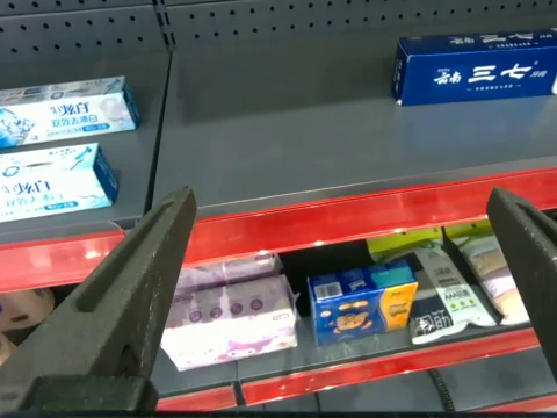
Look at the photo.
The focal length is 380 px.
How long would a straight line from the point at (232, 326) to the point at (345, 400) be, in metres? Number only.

0.534

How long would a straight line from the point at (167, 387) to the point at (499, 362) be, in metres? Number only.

0.862

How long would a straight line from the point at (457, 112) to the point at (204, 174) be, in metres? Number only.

0.261

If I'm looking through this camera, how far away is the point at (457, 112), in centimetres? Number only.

37.8

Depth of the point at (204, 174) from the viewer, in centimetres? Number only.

34.4

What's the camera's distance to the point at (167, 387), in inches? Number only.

24.9

